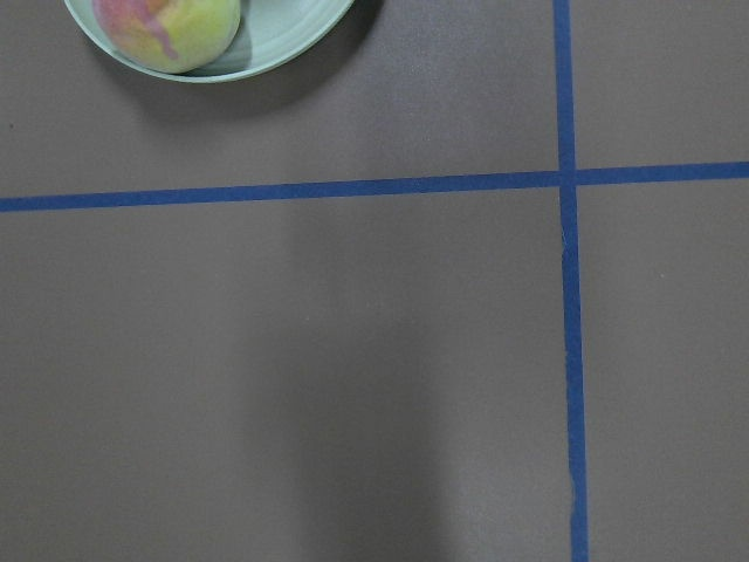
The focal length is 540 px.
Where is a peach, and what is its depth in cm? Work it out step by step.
Position in the image: (169, 29)
Edge pixels: (108, 37), (233, 37)
Span in the image = 233 - 108 = 125 px
Physical span ≈ 7.1 cm
Depth = focal length · physical span / span in the image = 540 · 7.1 / 125 = 30.7 cm
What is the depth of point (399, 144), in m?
0.353
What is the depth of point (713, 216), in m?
0.329
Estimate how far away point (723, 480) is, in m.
0.323
